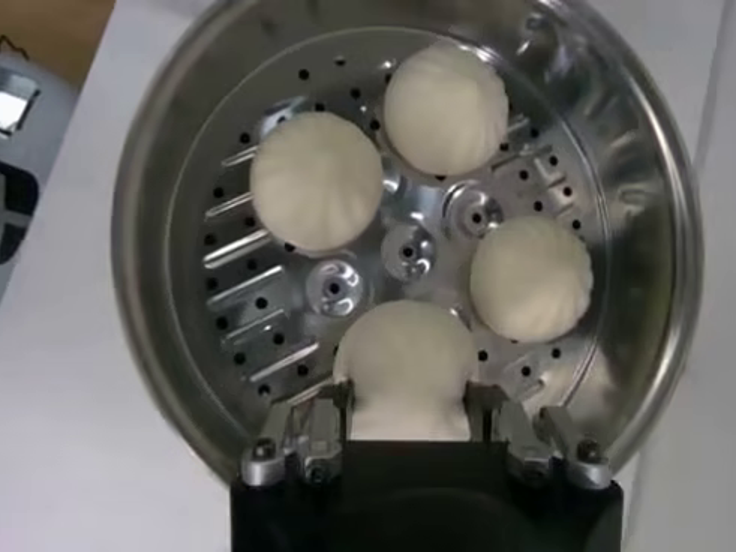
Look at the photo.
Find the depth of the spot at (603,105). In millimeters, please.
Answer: about 292 mm
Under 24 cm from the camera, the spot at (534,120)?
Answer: no
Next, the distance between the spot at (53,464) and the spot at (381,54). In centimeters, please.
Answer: about 39.7 cm
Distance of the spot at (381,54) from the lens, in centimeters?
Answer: about 31.3 cm
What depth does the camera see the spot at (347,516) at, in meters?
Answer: about 0.129 m
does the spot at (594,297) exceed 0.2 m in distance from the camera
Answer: yes
